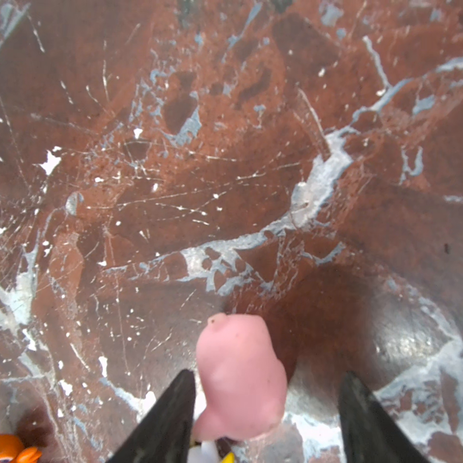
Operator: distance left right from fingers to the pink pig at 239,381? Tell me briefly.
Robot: Probably 0.8 cm to the left.
